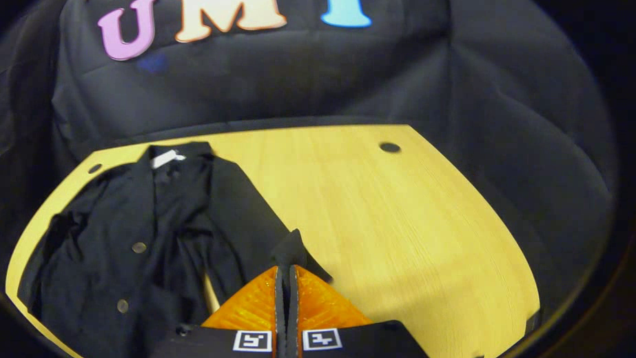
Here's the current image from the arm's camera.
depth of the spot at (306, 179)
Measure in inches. 15.7 in
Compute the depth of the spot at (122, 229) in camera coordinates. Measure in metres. 0.246 m
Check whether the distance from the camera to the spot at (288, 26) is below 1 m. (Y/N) Y
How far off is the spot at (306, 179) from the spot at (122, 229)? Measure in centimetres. 33.0 cm
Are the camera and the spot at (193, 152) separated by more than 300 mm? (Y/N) Y
